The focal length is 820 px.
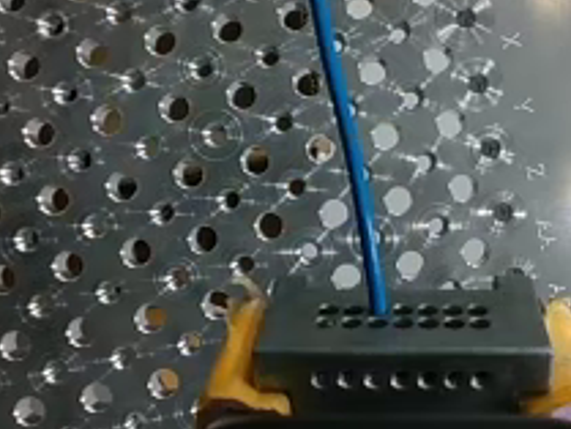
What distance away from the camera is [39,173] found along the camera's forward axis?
0.835 ft

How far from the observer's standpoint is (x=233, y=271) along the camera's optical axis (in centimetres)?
25.1

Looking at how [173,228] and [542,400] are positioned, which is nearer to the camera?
[542,400]

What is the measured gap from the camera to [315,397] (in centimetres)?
10.9

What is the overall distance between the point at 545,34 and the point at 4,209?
0.556 ft

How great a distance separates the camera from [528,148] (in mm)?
243

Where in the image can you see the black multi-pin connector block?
(400, 345)

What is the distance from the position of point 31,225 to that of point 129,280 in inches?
1.29

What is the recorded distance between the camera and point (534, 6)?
0.24 m

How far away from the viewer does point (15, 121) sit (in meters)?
0.26

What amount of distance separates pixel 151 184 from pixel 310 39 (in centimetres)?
6.4

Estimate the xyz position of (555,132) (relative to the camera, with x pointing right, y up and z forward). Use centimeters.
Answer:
(8.2, 2.5, 24.2)

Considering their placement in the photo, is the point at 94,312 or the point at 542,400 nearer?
the point at 542,400

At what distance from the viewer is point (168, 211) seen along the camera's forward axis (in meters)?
0.26

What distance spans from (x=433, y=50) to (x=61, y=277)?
0.426 feet

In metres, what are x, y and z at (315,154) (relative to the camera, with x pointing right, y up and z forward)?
(0.009, 0.018, 0.249)

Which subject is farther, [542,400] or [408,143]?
[408,143]

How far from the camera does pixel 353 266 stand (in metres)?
0.25
